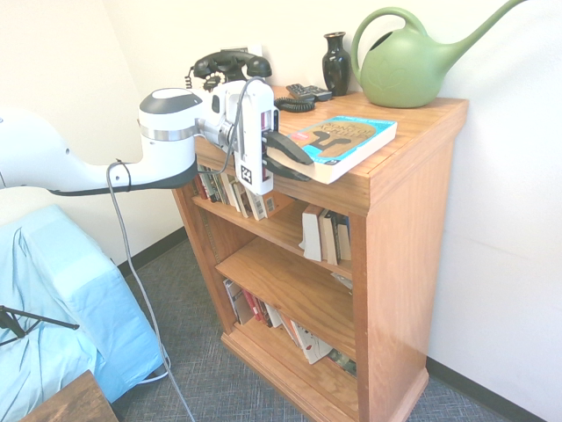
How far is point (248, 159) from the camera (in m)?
0.60
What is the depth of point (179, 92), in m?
0.60
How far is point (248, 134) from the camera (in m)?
0.57
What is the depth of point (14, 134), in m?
0.44
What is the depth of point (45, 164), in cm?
47.9
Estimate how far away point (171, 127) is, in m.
0.58
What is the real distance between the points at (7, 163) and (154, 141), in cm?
20.9
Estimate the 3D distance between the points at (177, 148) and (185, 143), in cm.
1.7
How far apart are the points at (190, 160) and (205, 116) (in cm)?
8.6
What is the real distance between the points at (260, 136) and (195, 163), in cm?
16.9
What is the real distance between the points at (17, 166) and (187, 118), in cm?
25.6
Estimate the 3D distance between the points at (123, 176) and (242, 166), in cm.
20.7
